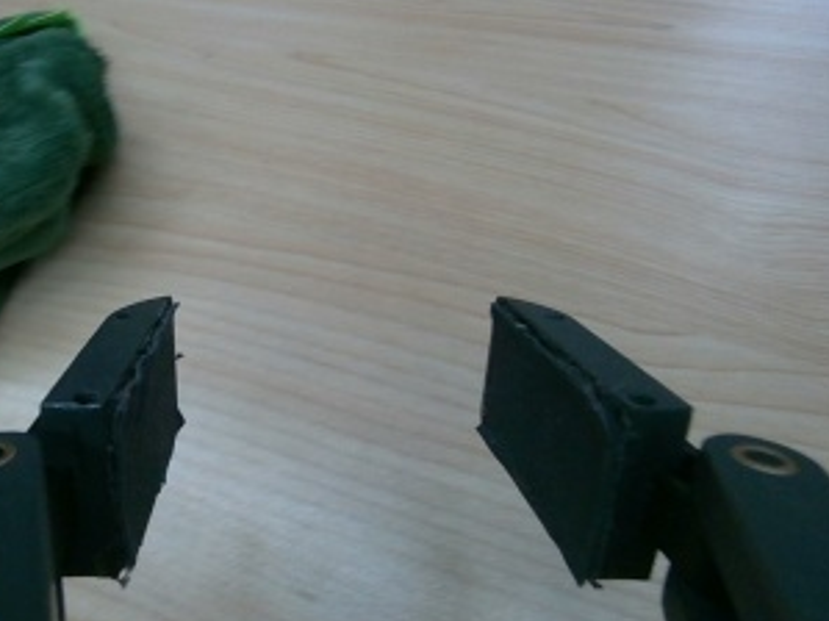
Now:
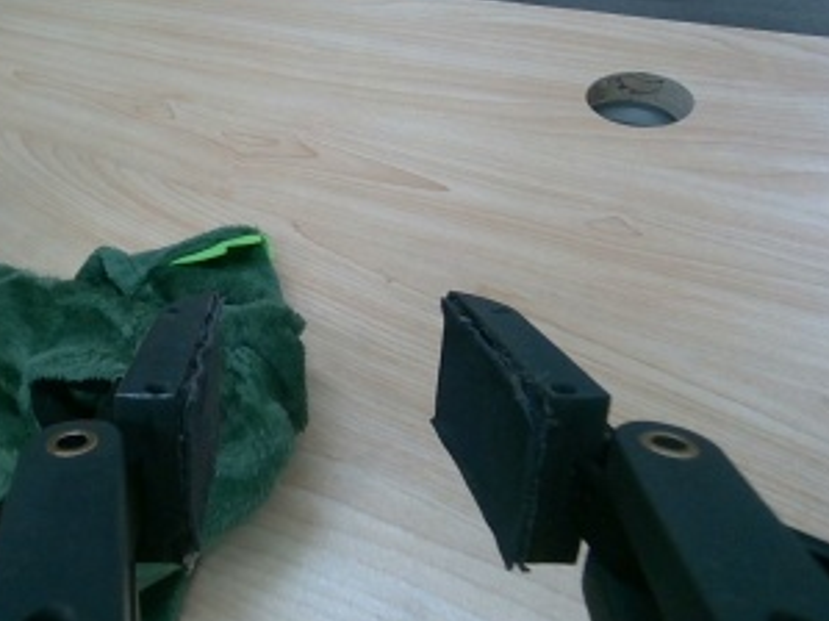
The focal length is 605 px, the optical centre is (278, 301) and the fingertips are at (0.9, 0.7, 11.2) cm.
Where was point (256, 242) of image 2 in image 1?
[62, 22]
